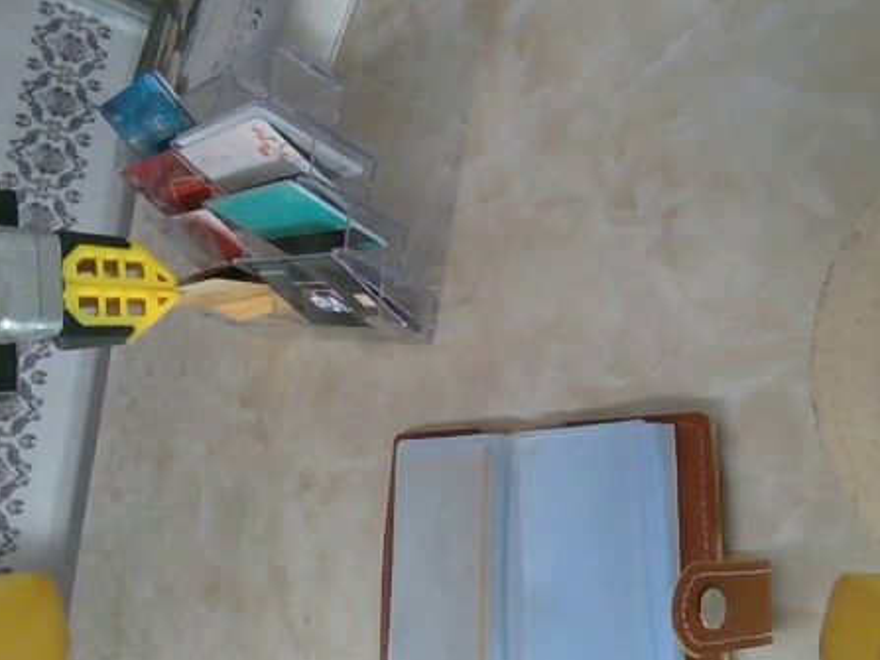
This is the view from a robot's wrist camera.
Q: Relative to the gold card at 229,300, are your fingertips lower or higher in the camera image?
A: Lower
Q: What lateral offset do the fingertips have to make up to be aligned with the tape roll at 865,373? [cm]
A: Right 9.4cm
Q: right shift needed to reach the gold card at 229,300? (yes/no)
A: No
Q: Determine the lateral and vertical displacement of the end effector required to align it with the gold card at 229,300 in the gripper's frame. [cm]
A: Left 11.7cm, then down 10.4cm
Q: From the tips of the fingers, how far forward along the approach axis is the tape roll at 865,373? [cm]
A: Approximately 8.0cm
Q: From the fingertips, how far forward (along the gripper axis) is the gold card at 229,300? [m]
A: Approximately 0.323m
